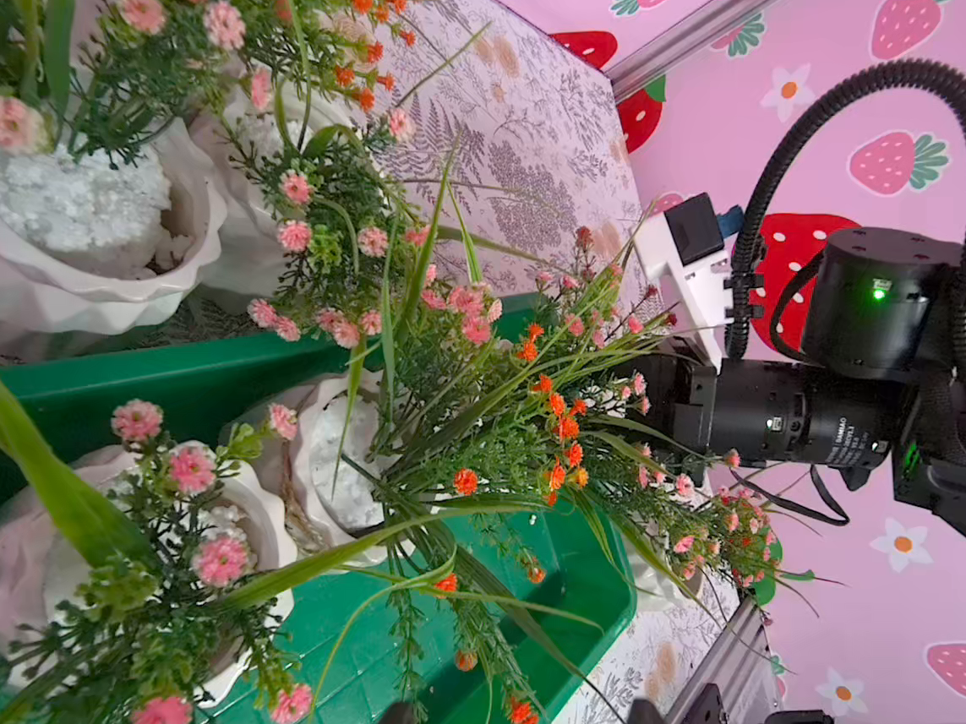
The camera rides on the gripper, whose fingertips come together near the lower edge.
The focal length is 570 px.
How far past the fingertips, in the pointing direction, is the white ribbed pot seen at <246, 229>, in inches? -> About 7.5 inches
how much to move the arm left or right and up or down so it lines up with the white ribbed pot seen at <246, 229>
(Unit: inches) -> Left by 4.9 inches, up by 1.4 inches
I need to center on the potted gypsophila seen at <60, 204>. Shift left or right? -> Left
How much does the wrist need to advance for the fingertips to be even with the potted gypsophila seen at <60, 204>, in inches? -> About 5.8 inches
